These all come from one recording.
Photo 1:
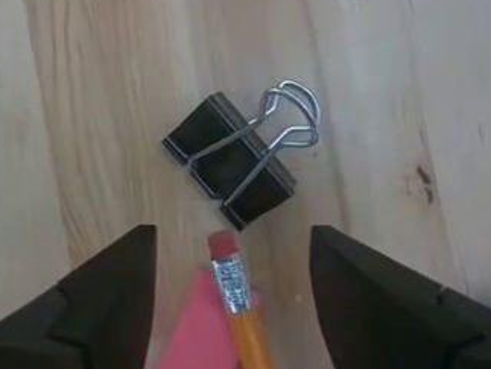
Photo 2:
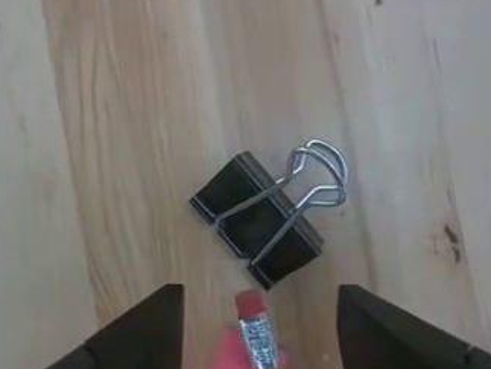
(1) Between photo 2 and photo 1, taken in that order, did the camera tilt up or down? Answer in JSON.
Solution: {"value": "down"}
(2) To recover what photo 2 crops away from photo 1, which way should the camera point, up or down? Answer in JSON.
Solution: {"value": "down"}
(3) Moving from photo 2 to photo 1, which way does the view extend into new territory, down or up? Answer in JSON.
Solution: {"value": "down"}
